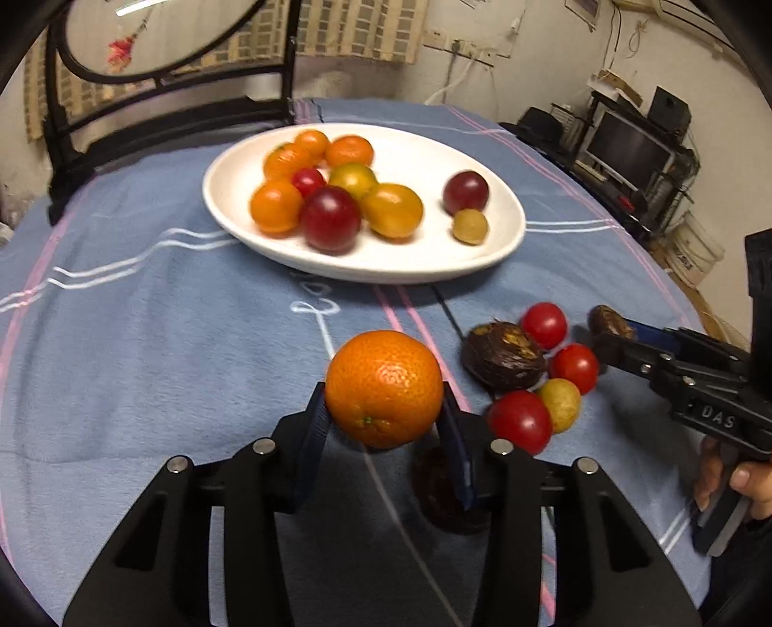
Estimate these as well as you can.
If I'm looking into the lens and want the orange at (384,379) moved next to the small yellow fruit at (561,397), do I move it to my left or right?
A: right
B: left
B

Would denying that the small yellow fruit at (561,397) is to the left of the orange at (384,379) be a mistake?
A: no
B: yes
A

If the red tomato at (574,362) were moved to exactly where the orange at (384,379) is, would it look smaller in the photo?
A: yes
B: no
B

